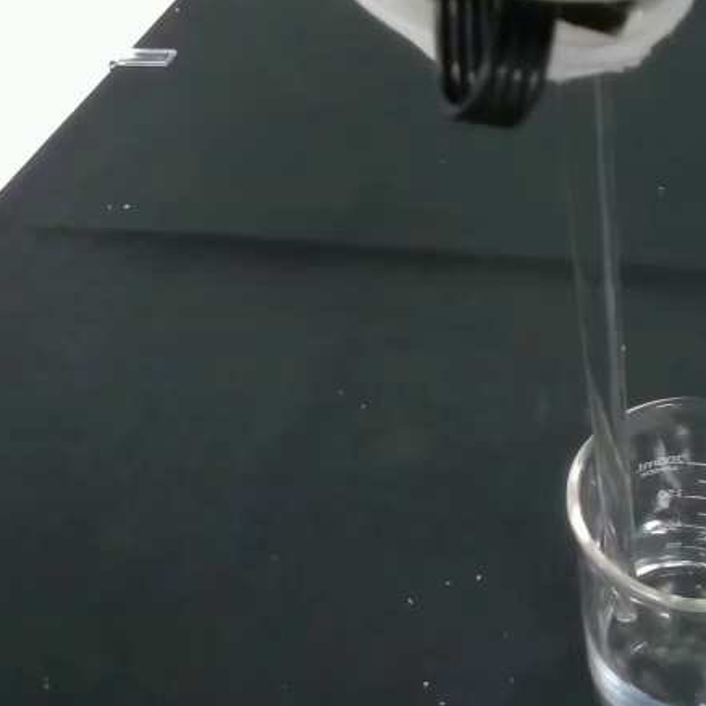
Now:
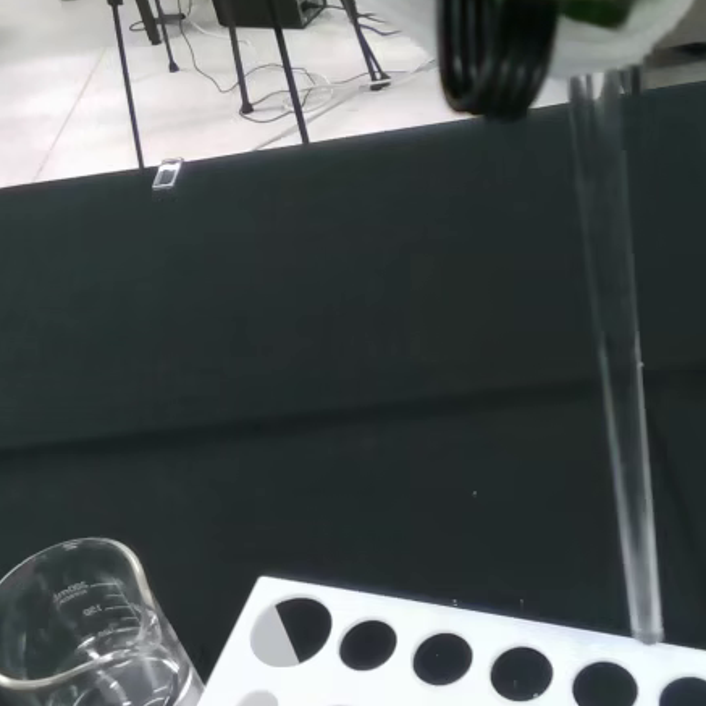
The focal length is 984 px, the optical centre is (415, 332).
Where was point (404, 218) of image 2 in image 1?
out of view
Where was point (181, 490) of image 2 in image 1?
[704, 349]
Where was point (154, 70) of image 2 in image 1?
out of view
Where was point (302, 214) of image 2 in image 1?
out of view
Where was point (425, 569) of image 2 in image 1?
out of view
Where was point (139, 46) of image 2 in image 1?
out of view
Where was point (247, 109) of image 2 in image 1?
out of view
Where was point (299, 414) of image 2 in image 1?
out of view
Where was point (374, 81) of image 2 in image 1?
out of view
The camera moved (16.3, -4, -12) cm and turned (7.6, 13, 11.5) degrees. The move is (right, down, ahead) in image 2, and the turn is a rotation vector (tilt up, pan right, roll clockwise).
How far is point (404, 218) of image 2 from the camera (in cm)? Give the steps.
In image 1: out of view, so can't triangulate
Estimated depth ≈ 73.9 cm
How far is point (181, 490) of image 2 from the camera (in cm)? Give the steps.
In image 1: (704, 349)
Lens distortion: small
Corrected for the turn = (704, 349) rotated by (-7.6, -13, -11.5) degrees = (486, 443)
Shift in x = 486 - 181 = 305 px
Pixels from centre = 486 - 415 = 71 px
Depth = (focal length * move right - pixels from centre * move ahead) / shift = (984 * 16.3 - 71 * (-12)) / 305 = (16039.2 - (-852)) / 305 = 16891.2 / 305 = 55.4 cm
